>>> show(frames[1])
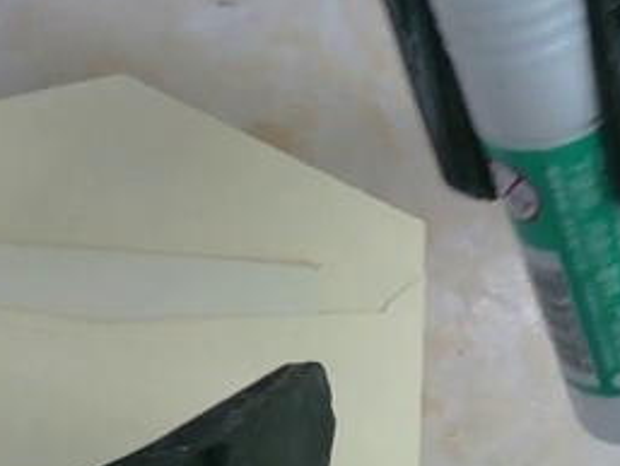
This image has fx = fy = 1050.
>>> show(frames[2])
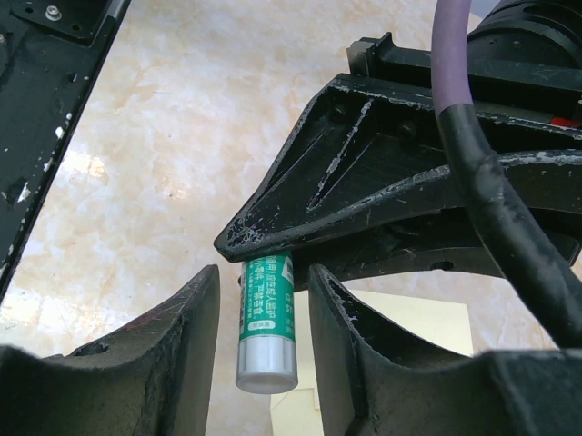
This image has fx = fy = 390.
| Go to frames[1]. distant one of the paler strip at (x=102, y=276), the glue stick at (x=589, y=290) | the paler strip |
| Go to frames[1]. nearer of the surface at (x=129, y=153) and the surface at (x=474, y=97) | the surface at (x=474, y=97) |
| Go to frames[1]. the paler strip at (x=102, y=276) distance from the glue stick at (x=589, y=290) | 26.8 cm |
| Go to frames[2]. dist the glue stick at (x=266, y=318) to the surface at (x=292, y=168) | 6.0 cm |
